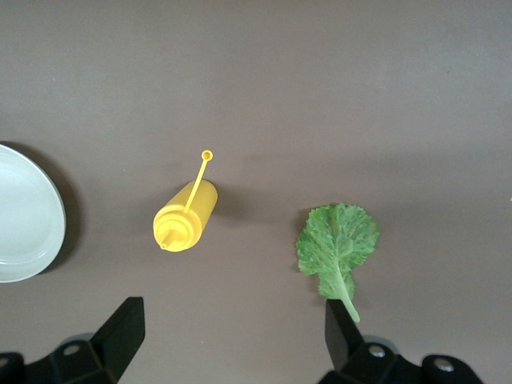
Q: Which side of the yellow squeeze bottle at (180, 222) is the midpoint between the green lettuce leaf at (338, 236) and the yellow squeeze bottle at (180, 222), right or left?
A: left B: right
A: B
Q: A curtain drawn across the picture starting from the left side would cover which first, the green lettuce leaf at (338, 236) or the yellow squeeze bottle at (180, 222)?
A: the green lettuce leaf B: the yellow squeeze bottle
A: B
